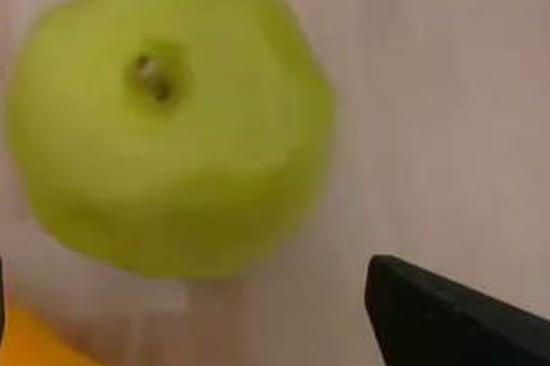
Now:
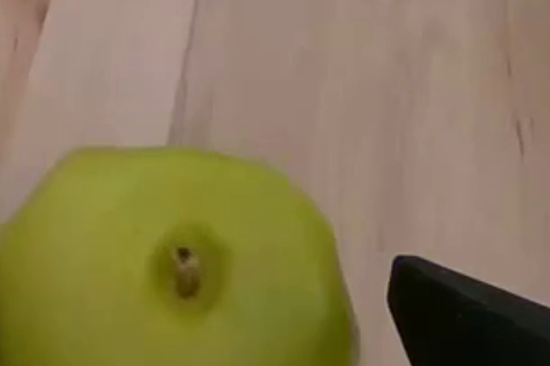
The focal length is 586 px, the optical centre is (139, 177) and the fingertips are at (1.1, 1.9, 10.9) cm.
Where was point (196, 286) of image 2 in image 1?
[166, 87]
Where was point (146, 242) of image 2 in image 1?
[117, 61]
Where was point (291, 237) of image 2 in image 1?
[242, 20]
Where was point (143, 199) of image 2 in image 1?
[112, 31]
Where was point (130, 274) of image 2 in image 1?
[110, 91]
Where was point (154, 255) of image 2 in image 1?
[125, 70]
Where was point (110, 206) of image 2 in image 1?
[88, 47]
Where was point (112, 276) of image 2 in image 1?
[95, 97]
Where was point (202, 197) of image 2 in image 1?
[163, 9]
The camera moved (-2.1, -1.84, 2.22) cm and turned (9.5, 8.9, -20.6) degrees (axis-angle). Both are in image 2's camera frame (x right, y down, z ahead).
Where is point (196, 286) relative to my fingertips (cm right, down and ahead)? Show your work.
Match in image 1: (166, 87)
Lens distortion: small
Corrected for the turn = (166, 87) rotated by (-9.5, -8.9, 20.6) degrees = (89, 182)
Parallax in x = 89 − 196 = -107 px
Pixels from centre = 89 − 139 = -50 px
Depth = (focal length × move right − pixels from centre × move ahead) ÷ parallax = (586 × (-2.1) − (-50) × 2.22) ÷ (-107) = (-1230.6 − (-111)) ÷ (-107) = -1119.6 ÷ (-107) = 10.5 cm
Right of the camera = (x − centre x) × depth ÷ focal length = (196 − 139) × 10.5 ÷ 586 = 1.0 cm
Down from the camera = (y − centre y) × depth ÷ focal length = (286 − 177) × 10.5 ÷ 586 = 2.0 cm
From the fingertips = (right, down, depth) − fingertips = (1.0, 2.0, 10.5) − (1.1, 1.9, 10.9) = (-0.1, 0.1, -0.4) cm
Is that point where the fingertips would close? yes
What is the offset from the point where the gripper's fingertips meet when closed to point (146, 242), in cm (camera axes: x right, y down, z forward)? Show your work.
Match in image 1: (117, 61)
Lens distortion: small
Corrected for the turn = (117, 61) rotated by (-9.5, -8.9, 20.6) degrees = (53, 140)
Parallax in y = 140 − 242 = -102 px
Pixels from centre = 140 − 177 = -37 px
Depth = (focal length × move down − pixels from centre × move ahead) ÷ parallax = (586 × (-1.84) − (-37) × 2.22) ÷ (-102) = (-1078.24 − (-82.14)) ÷ (-102) = -996.1 ÷ (-102) = 9.8 cm
Right of the camera = (x − centre x) × depth ÷ focal length = (146 − 139) × 9.8 ÷ 586 = 0.1 cm
Down from the camera = (y − centre y) × depth ÷ focal length = (242 − 177) × 9.8 ÷ 586 = 1.1 cm
From the fingertips = (right, down, depth) − fingertips = (0.1, 1.1, 9.8) − (1.1, 1.9, 10.9) = (-1.0, -0.8, -1.1) cm
Is that point where the fingertips would close? maybe
